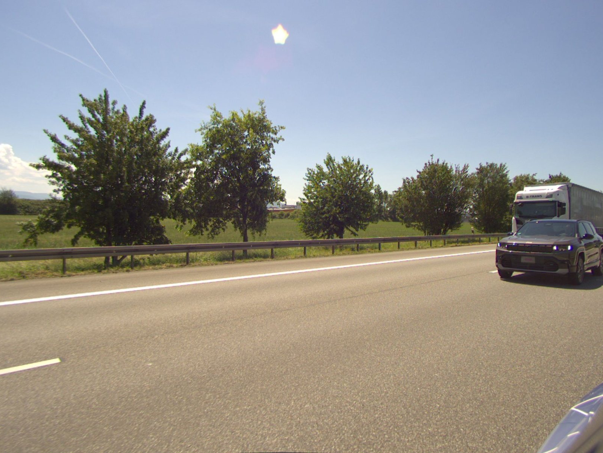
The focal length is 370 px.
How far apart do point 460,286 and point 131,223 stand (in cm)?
1264

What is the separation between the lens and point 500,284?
9.33 m

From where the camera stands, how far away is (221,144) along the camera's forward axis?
19016mm

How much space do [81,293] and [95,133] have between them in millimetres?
9017

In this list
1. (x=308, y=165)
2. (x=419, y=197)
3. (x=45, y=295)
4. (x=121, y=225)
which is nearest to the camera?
(x=45, y=295)

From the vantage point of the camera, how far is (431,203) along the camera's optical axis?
1316 inches

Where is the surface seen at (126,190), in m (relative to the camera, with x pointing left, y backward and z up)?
(7.41, -15.44, 1.48)

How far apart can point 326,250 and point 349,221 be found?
627 cm

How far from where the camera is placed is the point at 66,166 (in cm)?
1473

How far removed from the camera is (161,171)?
1596 cm

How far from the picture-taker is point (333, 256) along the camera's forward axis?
1664cm

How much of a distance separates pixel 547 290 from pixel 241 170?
14169 mm

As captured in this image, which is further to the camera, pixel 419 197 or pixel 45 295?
pixel 419 197

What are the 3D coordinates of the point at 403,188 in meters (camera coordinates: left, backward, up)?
(-9.97, -37.29, 3.55)

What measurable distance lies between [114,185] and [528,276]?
1461cm

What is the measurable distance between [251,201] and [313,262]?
663 centimetres

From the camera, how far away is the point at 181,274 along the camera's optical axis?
10471 mm

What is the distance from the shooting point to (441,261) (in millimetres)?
14942

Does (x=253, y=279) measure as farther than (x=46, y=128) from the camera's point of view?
No

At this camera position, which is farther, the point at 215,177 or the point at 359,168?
the point at 359,168

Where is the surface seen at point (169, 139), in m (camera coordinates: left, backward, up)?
(6.35, -17.56, 3.97)

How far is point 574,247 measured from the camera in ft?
31.3

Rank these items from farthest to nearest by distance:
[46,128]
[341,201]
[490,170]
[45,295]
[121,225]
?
[490,170] > [341,201] > [121,225] > [46,128] > [45,295]
